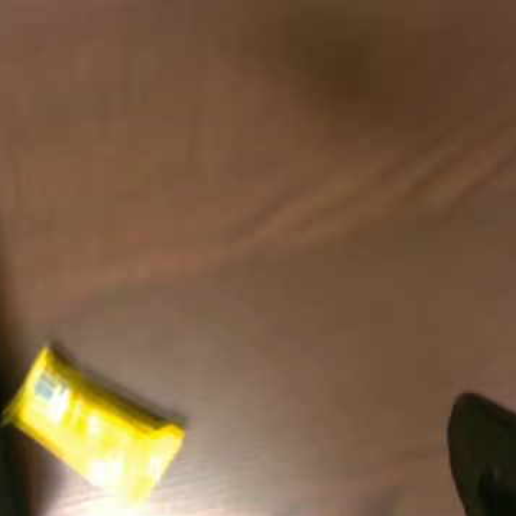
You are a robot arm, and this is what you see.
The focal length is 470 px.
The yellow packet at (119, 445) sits 25 cm from the gripper's fingertips.
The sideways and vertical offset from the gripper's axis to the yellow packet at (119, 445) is 7 cm to the left and 18 cm down.
